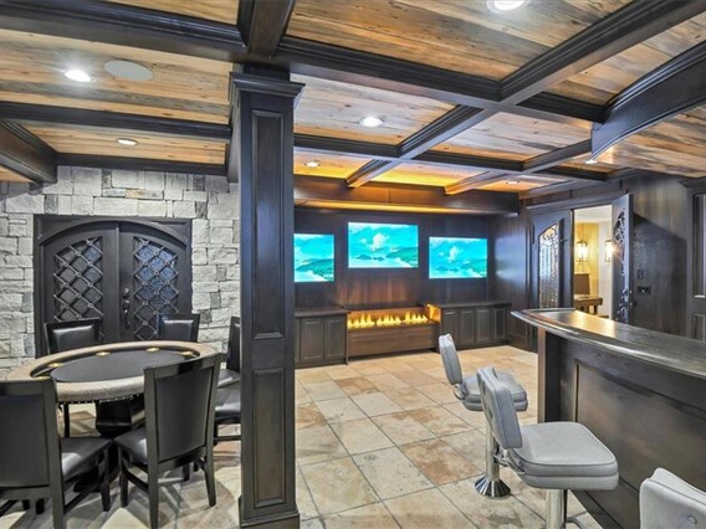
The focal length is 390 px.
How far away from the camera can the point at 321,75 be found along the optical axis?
217 centimetres

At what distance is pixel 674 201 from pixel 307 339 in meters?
4.93

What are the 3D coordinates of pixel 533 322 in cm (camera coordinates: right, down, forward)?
(126, 40, 268)

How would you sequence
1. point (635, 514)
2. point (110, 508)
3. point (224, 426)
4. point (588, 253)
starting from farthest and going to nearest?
point (588, 253) > point (224, 426) > point (110, 508) > point (635, 514)

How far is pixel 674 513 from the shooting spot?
0.93 meters

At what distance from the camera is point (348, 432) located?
3629 mm

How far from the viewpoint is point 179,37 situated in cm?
186

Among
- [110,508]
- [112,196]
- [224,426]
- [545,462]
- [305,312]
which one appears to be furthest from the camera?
[305,312]

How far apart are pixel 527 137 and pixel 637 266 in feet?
8.41

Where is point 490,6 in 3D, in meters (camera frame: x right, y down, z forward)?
(0.59, -1.10, 1.66)

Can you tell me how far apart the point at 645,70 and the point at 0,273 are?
19.6 feet

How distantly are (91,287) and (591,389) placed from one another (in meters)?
5.04

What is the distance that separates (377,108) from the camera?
2.91 m

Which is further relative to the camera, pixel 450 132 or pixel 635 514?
pixel 450 132

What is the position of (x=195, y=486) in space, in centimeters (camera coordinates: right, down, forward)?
(-111, 158, 286)

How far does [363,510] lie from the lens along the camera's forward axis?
98.1 inches

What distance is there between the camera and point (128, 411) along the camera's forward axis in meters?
3.01

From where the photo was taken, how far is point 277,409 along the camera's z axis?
7.36 feet

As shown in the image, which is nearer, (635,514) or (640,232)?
(635,514)

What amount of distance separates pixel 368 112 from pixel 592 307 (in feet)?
26.5

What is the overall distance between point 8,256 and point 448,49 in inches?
192

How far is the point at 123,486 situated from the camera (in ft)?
8.74
